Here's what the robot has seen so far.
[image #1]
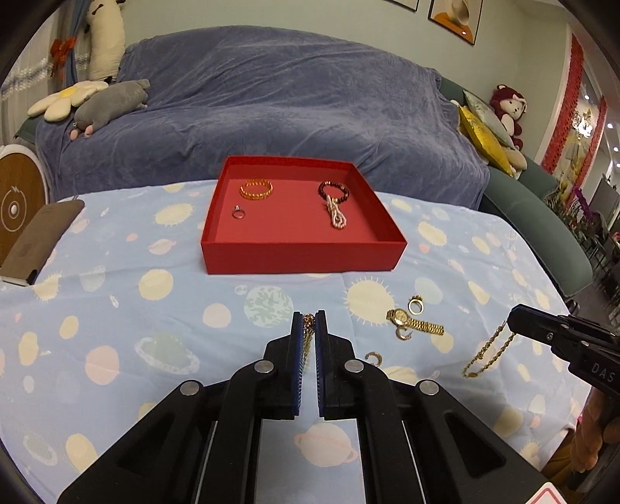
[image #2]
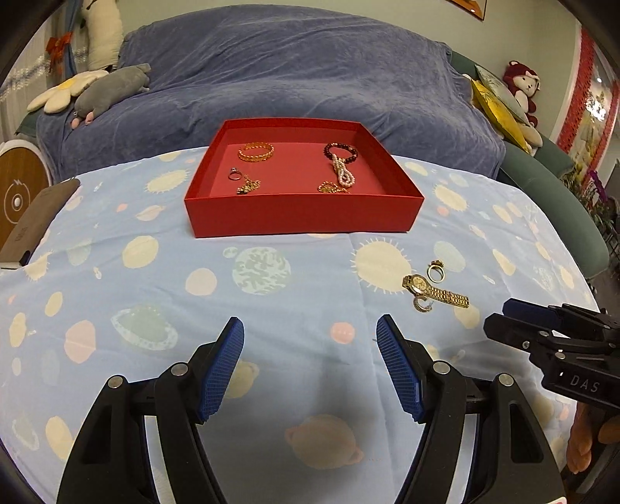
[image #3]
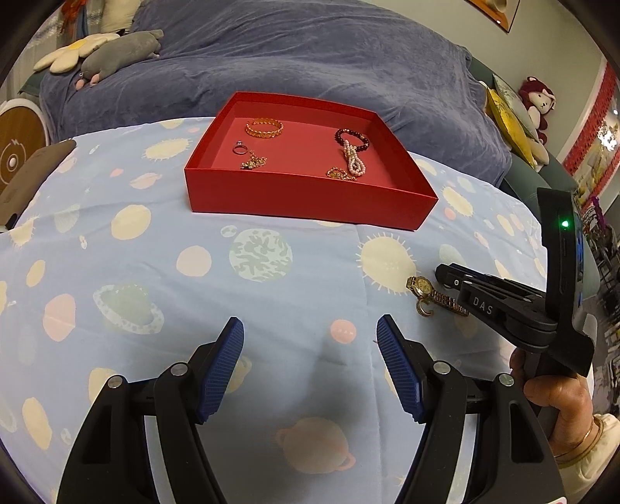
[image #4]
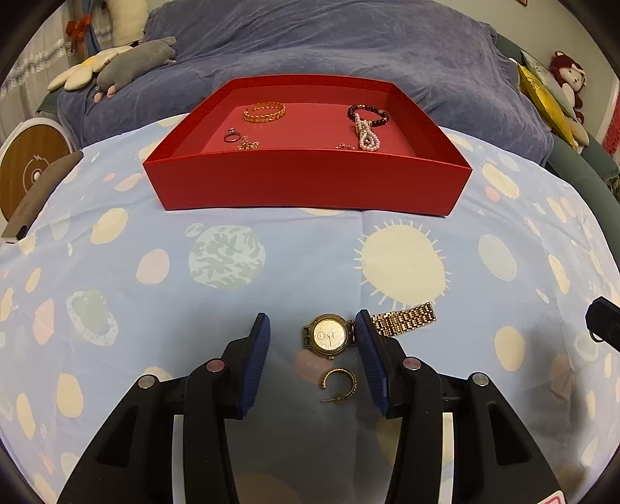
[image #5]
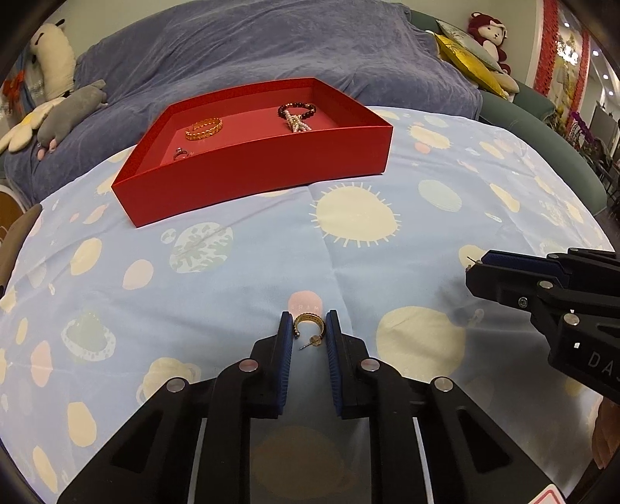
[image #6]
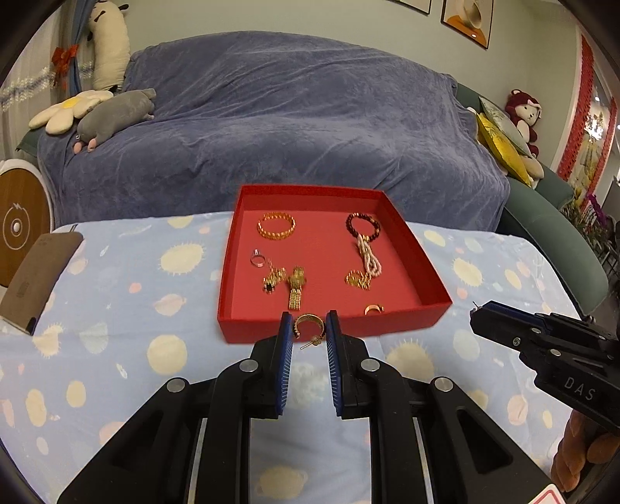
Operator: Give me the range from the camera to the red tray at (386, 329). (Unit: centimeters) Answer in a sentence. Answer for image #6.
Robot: The depth at the red tray at (386, 329) is 23.8cm.
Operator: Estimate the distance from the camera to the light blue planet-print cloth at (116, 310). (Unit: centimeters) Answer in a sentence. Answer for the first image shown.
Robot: The light blue planet-print cloth at (116, 310) appears at a camera distance of 19.7cm.
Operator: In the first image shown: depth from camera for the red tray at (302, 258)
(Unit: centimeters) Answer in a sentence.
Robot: The red tray at (302, 258) appears at a camera distance of 26.5cm.
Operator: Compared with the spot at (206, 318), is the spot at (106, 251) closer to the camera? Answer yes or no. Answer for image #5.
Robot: No.
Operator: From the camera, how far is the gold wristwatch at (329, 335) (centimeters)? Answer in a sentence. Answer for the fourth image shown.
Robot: The picture puts the gold wristwatch at (329, 335) at a depth of 11.7cm.
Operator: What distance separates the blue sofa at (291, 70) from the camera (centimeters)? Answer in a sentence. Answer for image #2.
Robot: The picture puts the blue sofa at (291, 70) at a depth of 83.7cm.
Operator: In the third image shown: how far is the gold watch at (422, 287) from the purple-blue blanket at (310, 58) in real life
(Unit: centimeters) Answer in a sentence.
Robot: distance from the purple-blue blanket at (310, 58) to the gold watch at (422, 287) is roughly 105.3cm
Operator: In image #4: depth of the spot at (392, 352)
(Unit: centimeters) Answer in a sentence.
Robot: The picture puts the spot at (392, 352) at a depth of 8.4cm.
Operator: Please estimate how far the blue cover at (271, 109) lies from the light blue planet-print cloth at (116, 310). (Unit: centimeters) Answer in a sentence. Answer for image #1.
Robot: distance from the blue cover at (271, 109) to the light blue planet-print cloth at (116, 310) is roughly 95.7cm
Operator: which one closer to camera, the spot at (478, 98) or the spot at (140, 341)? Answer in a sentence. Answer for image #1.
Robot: For the spot at (478, 98) versus the spot at (140, 341), closer to the camera is the spot at (140, 341).
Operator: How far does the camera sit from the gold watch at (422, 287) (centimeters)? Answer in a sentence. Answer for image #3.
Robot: From where the picture was taken, the gold watch at (422, 287) is about 20.7cm away.
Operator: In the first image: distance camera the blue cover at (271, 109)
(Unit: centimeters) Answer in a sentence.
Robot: Measured from the camera, the blue cover at (271, 109) is 85.7cm away.
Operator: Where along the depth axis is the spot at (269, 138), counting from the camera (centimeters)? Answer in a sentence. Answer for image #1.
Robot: Seen from the camera, the spot at (269, 138) lies at a depth of 73.6cm.
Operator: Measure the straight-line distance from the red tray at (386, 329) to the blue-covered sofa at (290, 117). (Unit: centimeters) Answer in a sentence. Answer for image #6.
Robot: The direct distance between the red tray at (386, 329) and the blue-covered sofa at (290, 117) works out to 93.6cm.
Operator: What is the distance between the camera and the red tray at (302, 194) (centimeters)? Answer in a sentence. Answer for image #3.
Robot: The estimated depth of the red tray at (302, 194) from the camera is 20.0cm.
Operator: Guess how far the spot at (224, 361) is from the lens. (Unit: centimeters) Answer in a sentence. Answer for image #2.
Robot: The distance from the camera to the spot at (224, 361) is 8.9cm.
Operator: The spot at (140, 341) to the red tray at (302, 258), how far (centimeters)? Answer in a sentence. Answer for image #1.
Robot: The vector from the spot at (140, 341) to the red tray at (302, 258) has a length of 19.7cm.
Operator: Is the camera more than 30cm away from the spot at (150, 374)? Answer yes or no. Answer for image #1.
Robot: No.
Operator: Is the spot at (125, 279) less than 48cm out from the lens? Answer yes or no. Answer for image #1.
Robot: Yes.
